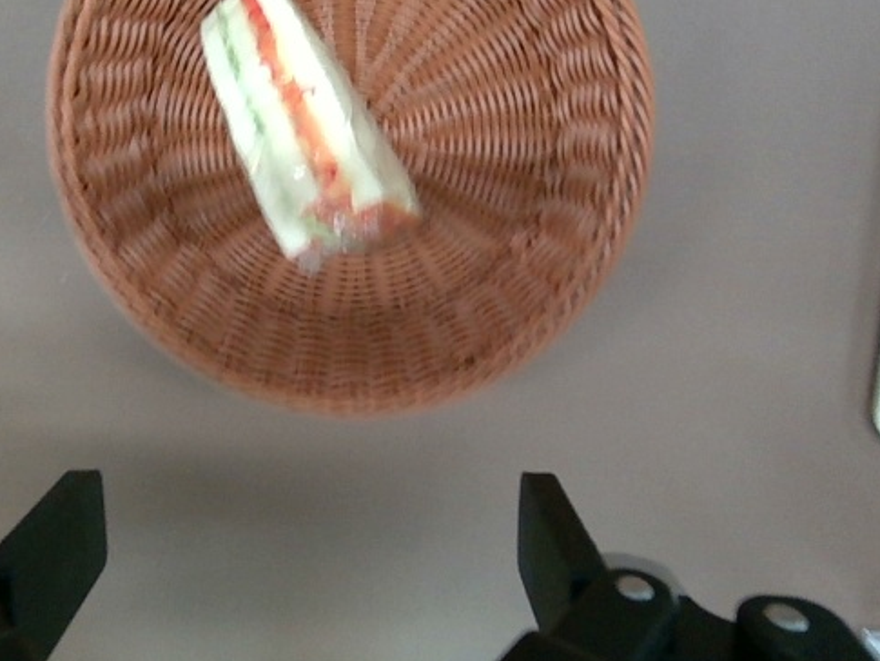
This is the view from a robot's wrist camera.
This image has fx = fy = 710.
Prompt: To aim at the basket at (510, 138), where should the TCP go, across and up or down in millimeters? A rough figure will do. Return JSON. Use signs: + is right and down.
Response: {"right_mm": 89, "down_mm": -78}

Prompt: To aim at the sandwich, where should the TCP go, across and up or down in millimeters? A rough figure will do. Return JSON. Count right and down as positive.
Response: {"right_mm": -15, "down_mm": -86}

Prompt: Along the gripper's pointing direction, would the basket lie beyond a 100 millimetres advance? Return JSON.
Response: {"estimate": true}

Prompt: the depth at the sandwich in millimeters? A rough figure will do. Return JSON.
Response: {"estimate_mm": 288}

